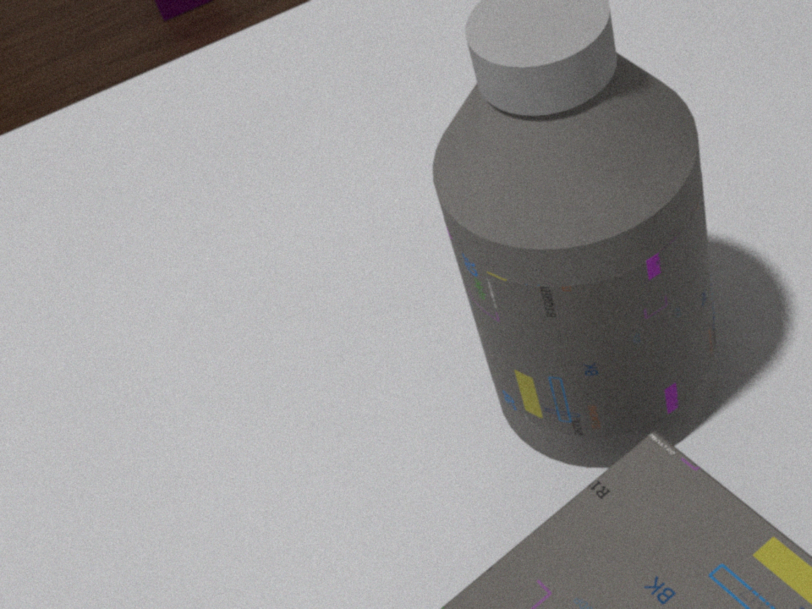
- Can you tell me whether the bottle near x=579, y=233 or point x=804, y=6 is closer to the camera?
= bottle near x=579, y=233
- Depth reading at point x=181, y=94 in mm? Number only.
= 489
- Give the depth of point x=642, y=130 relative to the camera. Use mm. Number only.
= 280
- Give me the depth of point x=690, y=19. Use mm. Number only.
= 451
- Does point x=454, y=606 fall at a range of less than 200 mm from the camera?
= no
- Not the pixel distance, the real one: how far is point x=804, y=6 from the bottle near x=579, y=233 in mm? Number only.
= 206
